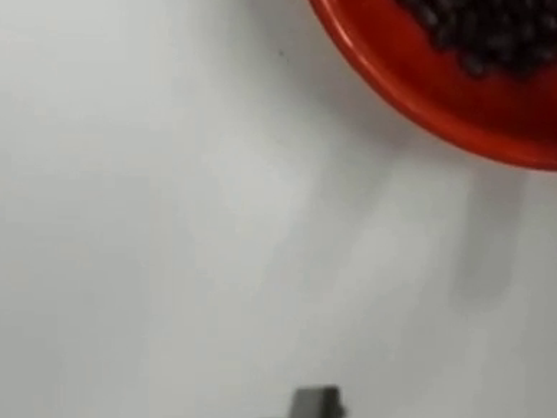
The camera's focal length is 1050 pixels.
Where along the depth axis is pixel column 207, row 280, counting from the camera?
Maybe 35.5 centimetres.
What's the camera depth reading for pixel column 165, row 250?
It's 35.6 centimetres away.
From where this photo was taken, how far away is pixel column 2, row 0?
The depth is 35.6 centimetres.
